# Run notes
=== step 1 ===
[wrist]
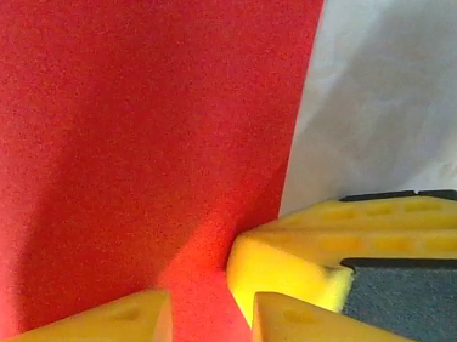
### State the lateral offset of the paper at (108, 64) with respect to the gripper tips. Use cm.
left by 2.0 centimetres

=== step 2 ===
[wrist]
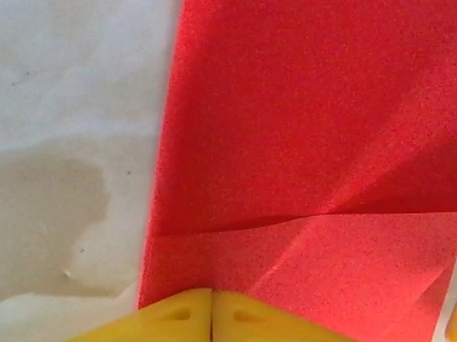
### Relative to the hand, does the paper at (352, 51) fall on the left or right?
right

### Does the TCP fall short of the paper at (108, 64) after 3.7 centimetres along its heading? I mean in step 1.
no

